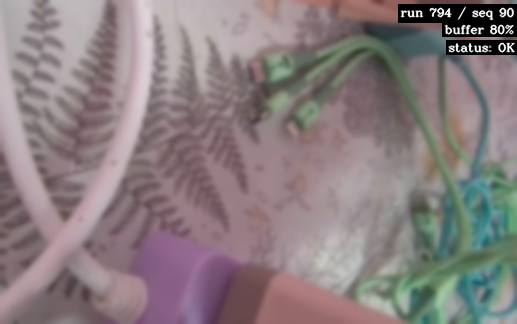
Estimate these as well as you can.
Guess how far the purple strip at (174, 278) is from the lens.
roughly 9.8 cm
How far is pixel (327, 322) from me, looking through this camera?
roughly 8.5 cm
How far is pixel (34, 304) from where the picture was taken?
roughly 9.2 cm
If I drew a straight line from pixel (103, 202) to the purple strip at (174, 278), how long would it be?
roughly 2.8 cm
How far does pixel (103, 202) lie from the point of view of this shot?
roughly 9.5 cm
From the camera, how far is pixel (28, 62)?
roughly 8.9 cm
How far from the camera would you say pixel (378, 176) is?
roughly 24.0 cm
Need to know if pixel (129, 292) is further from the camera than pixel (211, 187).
no
